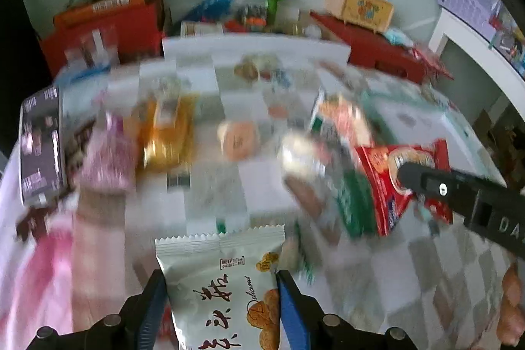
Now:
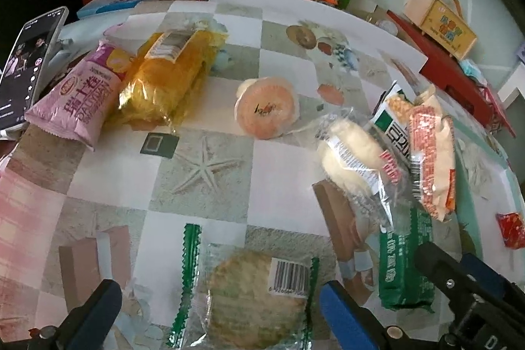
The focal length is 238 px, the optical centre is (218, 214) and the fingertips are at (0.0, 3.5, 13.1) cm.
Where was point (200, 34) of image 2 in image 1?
[182, 100]
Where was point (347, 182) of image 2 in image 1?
[301, 173]
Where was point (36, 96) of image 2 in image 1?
[63, 163]
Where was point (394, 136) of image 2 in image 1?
[327, 130]
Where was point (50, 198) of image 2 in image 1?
[113, 232]
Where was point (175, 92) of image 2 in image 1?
[179, 143]
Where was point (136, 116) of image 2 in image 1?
[156, 164]
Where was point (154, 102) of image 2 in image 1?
[170, 154]
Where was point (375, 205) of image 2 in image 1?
[323, 181]
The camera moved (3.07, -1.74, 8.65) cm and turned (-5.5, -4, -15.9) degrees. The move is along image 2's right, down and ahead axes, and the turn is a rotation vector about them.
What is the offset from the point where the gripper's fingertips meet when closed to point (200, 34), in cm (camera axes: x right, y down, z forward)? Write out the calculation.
Same point in image 1: (182, 100)
Lens distortion: too large to triangulate
Estimated depth ≈ 14.5 cm
Right of the camera ≈ -1.4 cm
Down from the camera ≈ -14.0 cm
Offset = (right, down, depth) - fingertips = (-1.4, -14.0, 14.5) - (0.0, 3.5, 13.1) = (-1.4, -17.5, 1.4) cm
Between the fingers? no
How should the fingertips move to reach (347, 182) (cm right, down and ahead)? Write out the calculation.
Same point in image 1: (301, 173)
Lens distortion: too large to triangulate
Estimated depth ≈ 12.9 cm
Right of the camera ≈ 7.9 cm
Down from the camera ≈ -1.9 cm
Offset = (right, down, depth) - fingertips = (7.9, -1.9, 12.9) - (0.0, 3.5, 13.1) = (7.9, -5.4, -0.2) cm
Between the fingers? no
